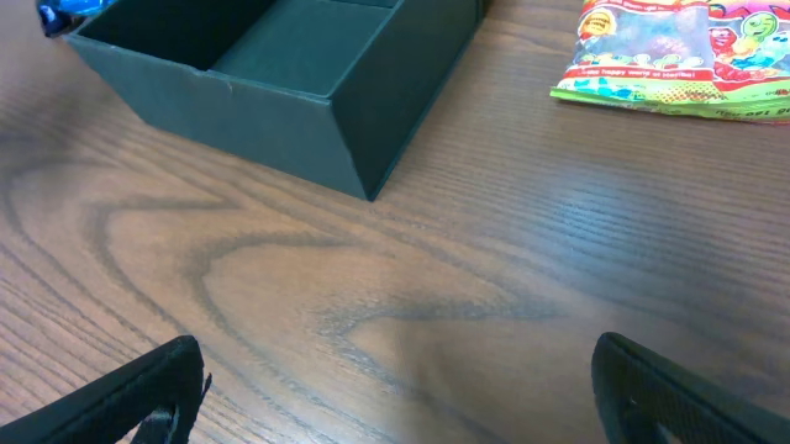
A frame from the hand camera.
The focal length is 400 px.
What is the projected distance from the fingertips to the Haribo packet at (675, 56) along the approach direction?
The Haribo packet at (675, 56) is 176 millimeters ahead.
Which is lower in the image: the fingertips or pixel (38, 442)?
Pixel (38, 442) is lower in the image.
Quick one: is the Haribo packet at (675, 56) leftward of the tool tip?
No
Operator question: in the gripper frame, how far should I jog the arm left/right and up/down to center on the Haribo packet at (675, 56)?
Shift 163 millimeters right and 62 millimeters up.
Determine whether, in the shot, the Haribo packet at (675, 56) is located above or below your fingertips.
In the shot, the Haribo packet at (675, 56) is above the fingertips.
